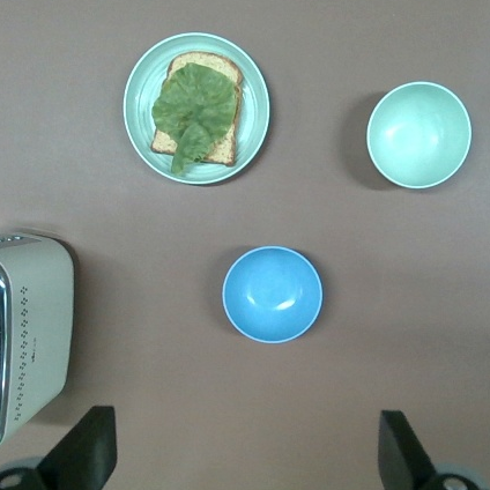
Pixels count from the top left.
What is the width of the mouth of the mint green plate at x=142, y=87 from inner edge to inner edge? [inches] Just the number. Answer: 7.5
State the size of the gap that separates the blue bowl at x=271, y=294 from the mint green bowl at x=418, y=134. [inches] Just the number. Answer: 6.1
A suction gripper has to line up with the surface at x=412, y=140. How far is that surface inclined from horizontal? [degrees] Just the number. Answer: 3
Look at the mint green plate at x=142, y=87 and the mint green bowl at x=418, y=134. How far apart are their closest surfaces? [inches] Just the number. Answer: 5.2
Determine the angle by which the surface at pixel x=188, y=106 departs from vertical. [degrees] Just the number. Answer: 86
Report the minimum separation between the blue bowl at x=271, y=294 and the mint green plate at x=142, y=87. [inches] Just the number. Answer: 4.1
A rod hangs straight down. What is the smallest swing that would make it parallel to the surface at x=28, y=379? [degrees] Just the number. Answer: 1
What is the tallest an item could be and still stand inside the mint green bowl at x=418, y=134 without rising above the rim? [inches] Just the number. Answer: 1.7
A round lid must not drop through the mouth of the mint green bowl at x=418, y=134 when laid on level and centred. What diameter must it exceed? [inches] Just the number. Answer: 4.9
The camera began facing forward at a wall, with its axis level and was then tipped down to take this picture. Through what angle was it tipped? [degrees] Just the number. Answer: 83
